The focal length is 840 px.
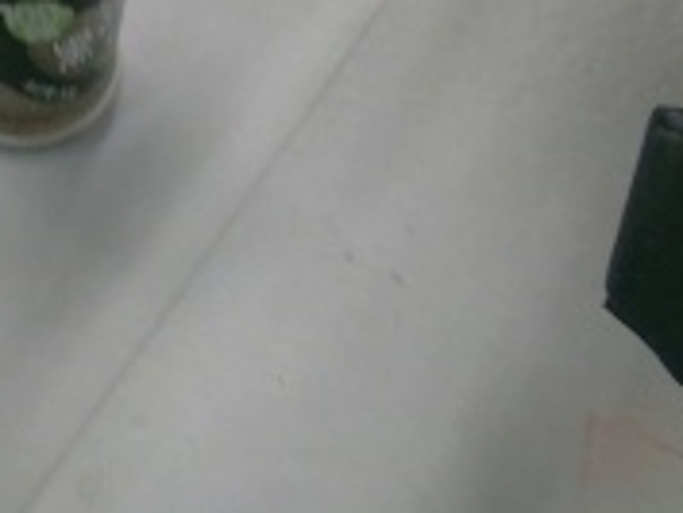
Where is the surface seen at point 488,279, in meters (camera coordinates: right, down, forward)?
(0.031, 0.005, 0.197)

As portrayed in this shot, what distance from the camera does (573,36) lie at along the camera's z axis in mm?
236

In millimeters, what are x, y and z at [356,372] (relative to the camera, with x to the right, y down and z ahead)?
(2, 23, 177)

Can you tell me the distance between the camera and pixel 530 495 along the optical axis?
0.181 metres

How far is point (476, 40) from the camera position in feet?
0.736

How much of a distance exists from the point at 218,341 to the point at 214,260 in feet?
0.057

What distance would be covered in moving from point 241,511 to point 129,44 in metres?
0.106

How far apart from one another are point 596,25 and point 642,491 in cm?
12.2

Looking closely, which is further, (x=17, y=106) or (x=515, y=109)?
(x=515, y=109)

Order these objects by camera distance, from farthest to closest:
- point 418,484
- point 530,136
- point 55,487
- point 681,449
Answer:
point 530,136 → point 681,449 → point 418,484 → point 55,487

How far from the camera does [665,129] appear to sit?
0.083 meters

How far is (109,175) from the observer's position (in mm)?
174

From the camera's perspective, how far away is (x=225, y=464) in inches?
6.31

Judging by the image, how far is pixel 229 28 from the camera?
200 mm

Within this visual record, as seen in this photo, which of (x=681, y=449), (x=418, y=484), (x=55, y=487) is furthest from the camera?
(x=681, y=449)

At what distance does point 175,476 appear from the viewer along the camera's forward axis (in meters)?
0.156

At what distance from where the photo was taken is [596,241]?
21.2 centimetres

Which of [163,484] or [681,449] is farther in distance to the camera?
[681,449]

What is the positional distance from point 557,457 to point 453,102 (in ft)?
0.278

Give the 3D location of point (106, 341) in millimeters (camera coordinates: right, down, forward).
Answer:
(-46, 17, 161)

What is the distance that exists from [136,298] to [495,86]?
0.356 feet

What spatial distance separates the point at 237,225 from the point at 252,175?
13 millimetres
